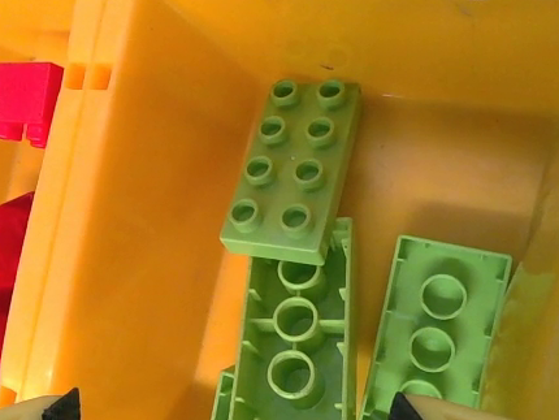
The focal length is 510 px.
- camera-to-red lego at (17,91) distance (millimeters): 161
- width of the green brick at (284,210) in scene (millimeters): 32
